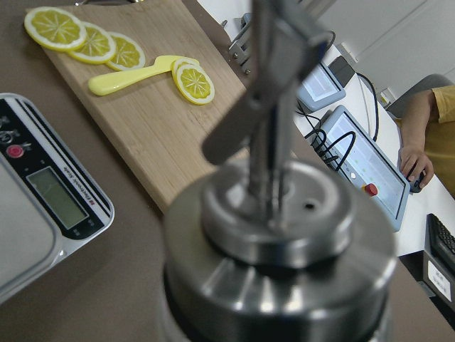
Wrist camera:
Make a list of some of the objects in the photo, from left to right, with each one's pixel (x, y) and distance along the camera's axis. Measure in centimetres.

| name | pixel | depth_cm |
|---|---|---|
| digital kitchen scale | [50, 206] | 26.5 |
| lemon slice | [57, 29] | 34.1 |
| lemon slice | [99, 47] | 36.0 |
| yellow plastic knife | [105, 84] | 34.3 |
| lemon slice | [129, 55] | 38.7 |
| wooden cutting board | [159, 134] | 36.7 |
| lemon slice | [183, 60] | 42.8 |
| lemon slice | [193, 82] | 42.2 |
| stainless steel dispenser | [269, 245] | 10.6 |
| gray chair | [397, 108] | 135.0 |
| black keyboard | [442, 242] | 87.2 |

